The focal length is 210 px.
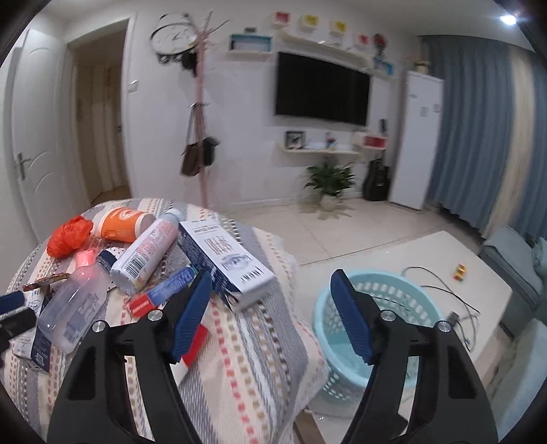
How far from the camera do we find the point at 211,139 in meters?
1.477

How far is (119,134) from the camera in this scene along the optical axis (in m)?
2.422

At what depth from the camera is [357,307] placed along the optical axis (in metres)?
0.078

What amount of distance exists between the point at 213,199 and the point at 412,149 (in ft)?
7.423

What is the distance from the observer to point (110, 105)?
2.085 meters

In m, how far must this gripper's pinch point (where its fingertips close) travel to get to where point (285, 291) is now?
0.156

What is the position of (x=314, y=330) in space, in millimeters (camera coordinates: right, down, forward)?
(64, 168, 291)

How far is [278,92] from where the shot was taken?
1568 mm

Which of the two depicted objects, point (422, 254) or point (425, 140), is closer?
point (422, 254)

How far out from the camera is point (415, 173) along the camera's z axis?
203.0cm

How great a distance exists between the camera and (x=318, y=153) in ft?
6.619

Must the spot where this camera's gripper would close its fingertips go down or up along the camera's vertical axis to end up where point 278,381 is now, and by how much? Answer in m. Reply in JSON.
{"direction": "down", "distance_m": 0.117}

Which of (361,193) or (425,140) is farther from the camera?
(361,193)

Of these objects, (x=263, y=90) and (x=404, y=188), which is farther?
(x=404, y=188)

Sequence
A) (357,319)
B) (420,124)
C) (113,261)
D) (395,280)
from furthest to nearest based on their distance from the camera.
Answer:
(420,124) > (395,280) > (113,261) > (357,319)

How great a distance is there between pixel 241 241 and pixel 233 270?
0.402 ft

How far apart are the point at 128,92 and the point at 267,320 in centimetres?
196.7

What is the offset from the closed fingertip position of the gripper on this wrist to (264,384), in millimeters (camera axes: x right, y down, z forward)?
(-10, 117, 25)

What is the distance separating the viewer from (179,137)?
154.6 centimetres

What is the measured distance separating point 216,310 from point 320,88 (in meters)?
2.022

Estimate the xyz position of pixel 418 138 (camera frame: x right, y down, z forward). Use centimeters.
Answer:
(165.5, -95.6, 184.5)

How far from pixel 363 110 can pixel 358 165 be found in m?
0.649

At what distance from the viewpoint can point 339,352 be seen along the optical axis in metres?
0.429

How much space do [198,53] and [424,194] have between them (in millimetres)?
2714

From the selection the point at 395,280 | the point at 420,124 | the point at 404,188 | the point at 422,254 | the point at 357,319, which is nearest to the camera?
the point at 357,319

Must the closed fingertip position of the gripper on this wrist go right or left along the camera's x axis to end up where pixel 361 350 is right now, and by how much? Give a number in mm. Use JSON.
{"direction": "right", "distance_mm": 33}

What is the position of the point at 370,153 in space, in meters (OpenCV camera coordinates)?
(1.151, -0.812, 2.209)
